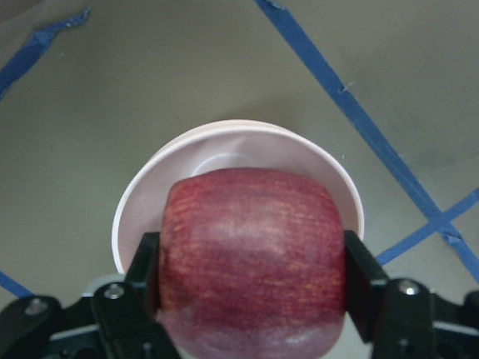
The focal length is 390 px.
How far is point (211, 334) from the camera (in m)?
0.127
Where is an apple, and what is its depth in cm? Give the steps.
Position in the image: (251, 259)
Edge pixels: (159, 263), (344, 263)
Span in the image = 344 - 159 = 185 px
True span ≈ 6.4 cm
Distance = focal length · true span / span in the image = 390 · 6.4 / 185 = 13.5 cm
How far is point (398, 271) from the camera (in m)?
0.270
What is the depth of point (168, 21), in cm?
19.6
